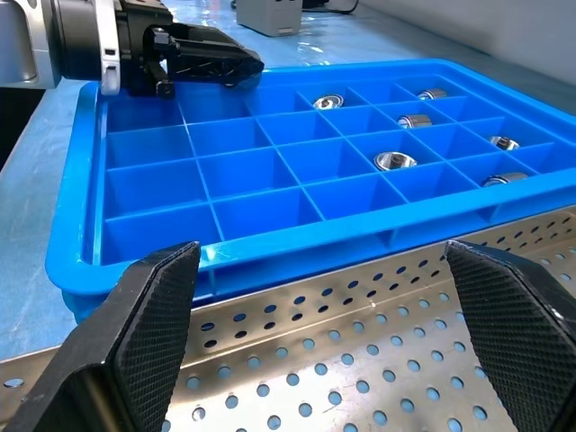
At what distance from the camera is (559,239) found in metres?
0.248

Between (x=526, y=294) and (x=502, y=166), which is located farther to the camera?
(x=502, y=166)

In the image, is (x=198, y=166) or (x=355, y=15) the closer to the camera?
(x=198, y=166)

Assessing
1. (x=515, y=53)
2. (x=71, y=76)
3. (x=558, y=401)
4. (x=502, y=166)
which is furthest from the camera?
(x=515, y=53)

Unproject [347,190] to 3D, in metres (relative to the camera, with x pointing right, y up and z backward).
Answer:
(0.041, 0.017, -0.228)

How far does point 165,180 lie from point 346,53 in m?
0.485

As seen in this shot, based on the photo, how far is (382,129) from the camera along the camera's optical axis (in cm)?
31.2

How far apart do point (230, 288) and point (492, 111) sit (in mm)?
314

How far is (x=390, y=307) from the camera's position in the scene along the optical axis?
20.2 centimetres

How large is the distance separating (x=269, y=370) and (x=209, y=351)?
3.0cm

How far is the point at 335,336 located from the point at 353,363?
16mm

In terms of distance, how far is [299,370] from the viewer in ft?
0.555

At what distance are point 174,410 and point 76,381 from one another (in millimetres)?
113

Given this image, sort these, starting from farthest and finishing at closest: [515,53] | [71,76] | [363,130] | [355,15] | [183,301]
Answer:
1. [355,15]
2. [515,53]
3. [363,130]
4. [71,76]
5. [183,301]

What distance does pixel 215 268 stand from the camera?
149 mm

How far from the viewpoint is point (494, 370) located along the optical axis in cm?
7.9

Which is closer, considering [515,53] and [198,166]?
[198,166]

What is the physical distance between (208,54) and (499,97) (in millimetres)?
268

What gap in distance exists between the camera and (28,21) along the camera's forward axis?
0.191 metres

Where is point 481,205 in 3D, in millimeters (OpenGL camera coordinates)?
(103, 6, -183)

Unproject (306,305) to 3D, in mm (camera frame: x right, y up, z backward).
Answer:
(11, -44, -175)

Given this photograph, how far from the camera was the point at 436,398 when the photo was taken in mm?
166

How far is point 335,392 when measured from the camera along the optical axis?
0.536 feet
